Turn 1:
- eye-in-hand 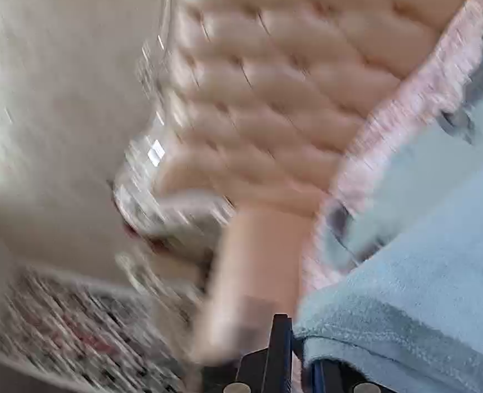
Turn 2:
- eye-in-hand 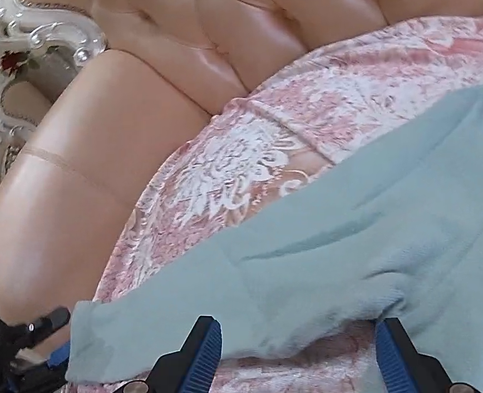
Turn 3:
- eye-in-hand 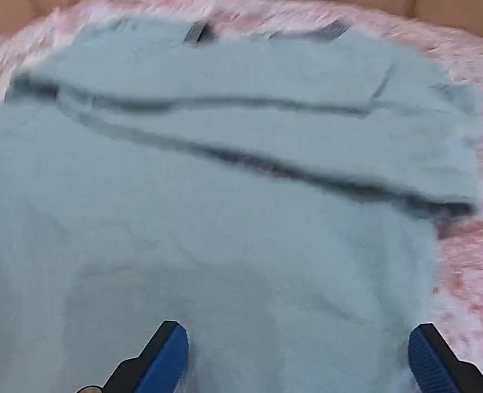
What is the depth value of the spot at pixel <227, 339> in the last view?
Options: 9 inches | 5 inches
5 inches
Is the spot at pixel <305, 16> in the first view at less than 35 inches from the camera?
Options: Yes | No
Yes
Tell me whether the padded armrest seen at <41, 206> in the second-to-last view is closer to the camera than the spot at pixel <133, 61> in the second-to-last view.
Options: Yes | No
Yes
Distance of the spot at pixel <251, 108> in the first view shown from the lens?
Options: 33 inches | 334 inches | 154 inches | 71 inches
33 inches
